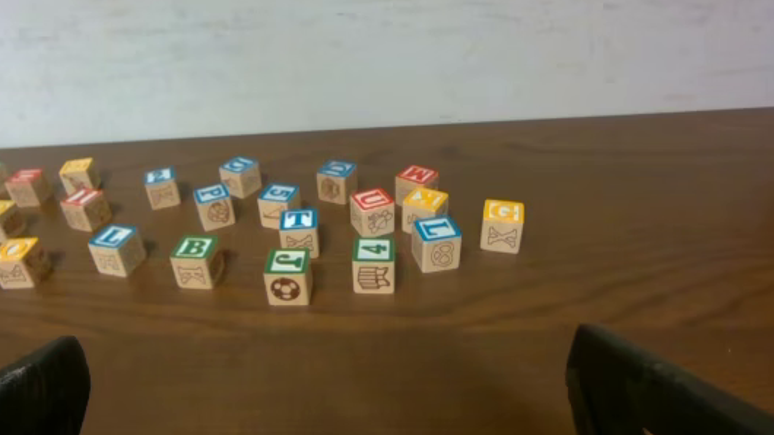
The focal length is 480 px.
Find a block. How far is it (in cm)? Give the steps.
Pixel: (288, 278)
Opposite edges: (288, 250), (288, 305)
Size in the image = 305 - 250 = 55 px
True size ≈ 4.0 cm
Depth = focal length × true size / size in the image = 480 × 4.0 / 55 = 34.9 cm
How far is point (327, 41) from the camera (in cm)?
56.8
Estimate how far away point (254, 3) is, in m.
0.549
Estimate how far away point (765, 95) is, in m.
0.575
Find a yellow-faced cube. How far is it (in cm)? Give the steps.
Pixel: (19, 262)
Opposite edges: (7, 240), (32, 287)
Size in the image = √((32 - 7)² + (287 - 240)²) = 53 px
True size ≈ 4.5 cm
Depth = focal length × true size / size in the image = 480 × 4.5 / 53 = 40.8 cm
